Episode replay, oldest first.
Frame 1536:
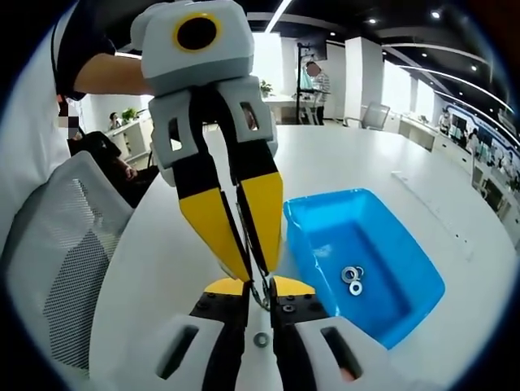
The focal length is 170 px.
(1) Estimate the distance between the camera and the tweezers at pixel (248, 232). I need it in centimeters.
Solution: 8.6 centimetres
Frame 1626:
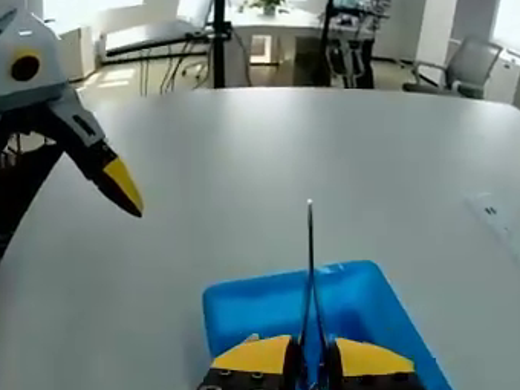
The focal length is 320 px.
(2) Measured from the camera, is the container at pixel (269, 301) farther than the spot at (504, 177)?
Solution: nope
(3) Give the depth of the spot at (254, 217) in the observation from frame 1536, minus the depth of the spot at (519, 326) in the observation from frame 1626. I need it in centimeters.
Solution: -12.3 centimetres
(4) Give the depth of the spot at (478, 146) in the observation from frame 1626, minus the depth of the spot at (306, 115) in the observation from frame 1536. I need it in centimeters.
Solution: -155.2 centimetres
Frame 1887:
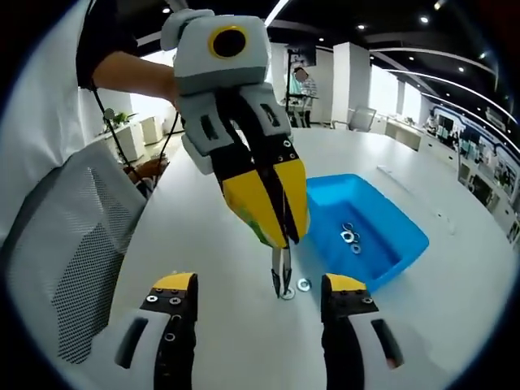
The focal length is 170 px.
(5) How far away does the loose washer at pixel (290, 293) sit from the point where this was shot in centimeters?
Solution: 15.0 centimetres
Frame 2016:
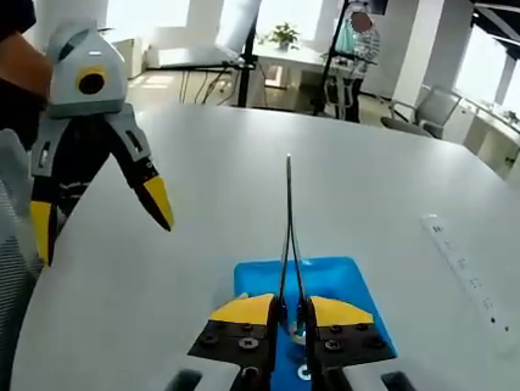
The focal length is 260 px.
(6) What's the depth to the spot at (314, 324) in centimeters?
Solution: 8.4 centimetres
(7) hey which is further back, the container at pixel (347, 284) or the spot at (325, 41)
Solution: the spot at (325, 41)
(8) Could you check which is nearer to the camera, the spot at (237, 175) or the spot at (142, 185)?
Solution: the spot at (142, 185)
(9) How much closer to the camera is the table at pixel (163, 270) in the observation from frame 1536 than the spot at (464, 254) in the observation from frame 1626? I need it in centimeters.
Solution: 11.9 centimetres
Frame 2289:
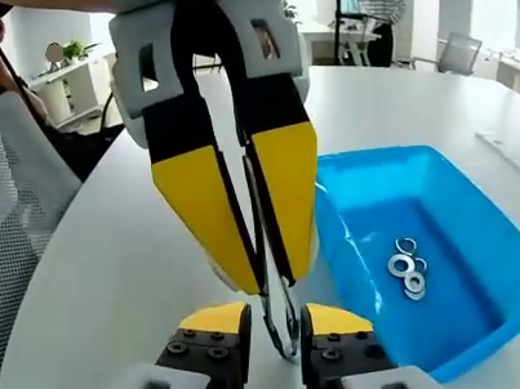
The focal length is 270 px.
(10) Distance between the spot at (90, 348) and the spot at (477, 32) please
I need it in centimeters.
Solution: 523.0 centimetres
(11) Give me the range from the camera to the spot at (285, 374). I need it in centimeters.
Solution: 12.4 centimetres
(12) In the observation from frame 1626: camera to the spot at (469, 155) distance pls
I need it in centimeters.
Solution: 47.0 centimetres
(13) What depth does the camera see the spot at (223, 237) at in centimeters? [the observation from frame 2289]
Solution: 7.6 centimetres
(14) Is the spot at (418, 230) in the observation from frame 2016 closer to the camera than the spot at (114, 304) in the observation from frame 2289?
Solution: nope
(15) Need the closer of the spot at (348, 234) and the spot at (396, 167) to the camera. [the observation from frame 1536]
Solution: the spot at (348, 234)
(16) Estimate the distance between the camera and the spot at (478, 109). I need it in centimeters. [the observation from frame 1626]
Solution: 69.6 centimetres
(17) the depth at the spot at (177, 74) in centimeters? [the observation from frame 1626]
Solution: 351.9 centimetres
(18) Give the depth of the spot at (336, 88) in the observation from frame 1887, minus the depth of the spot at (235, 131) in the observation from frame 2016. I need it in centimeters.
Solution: 281.0 centimetres
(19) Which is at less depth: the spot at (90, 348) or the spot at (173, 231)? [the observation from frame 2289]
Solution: the spot at (90, 348)
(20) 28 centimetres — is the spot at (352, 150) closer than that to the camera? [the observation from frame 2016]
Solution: nope
